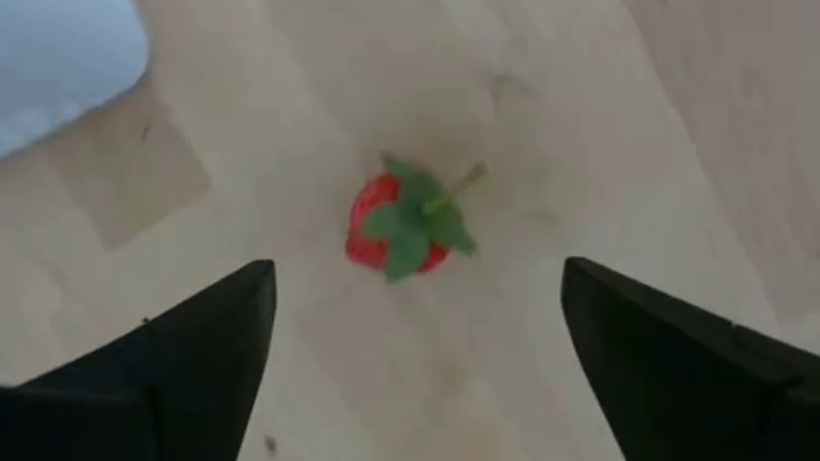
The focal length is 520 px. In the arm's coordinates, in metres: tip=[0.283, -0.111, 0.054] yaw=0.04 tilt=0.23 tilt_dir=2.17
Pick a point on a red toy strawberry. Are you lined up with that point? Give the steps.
Red toy strawberry: pixel (406, 231)
Going straight down, the gripper lands at: (423, 235)
Error right in the image ≈ -0.005 m
Error up in the image ≈ 0.001 m
Image right, in the arm's axes = (cos(yaw), sin(yaw)) = (cos(0.04), sin(0.04)) = (0.999, 0.040)
Image up, in the arm's axes = (-sin(yaw), cos(yaw)) = (-0.040, 0.999)
Move = error right × image right + error up × image up = -0.005 × (0.999, 0.040) + 0.001 × (-0.040, 0.999) = (-0.005, 0.001) m
Goal = tip + move = (0.283, -0.111) + (-0.005, 0.001) = (0.278, -0.110) m
Length of the move = √((-0.005)² + 0.001²) = 0.005 m
Lined up (within 0.02 m)? 0.005 < 0.02, so yes
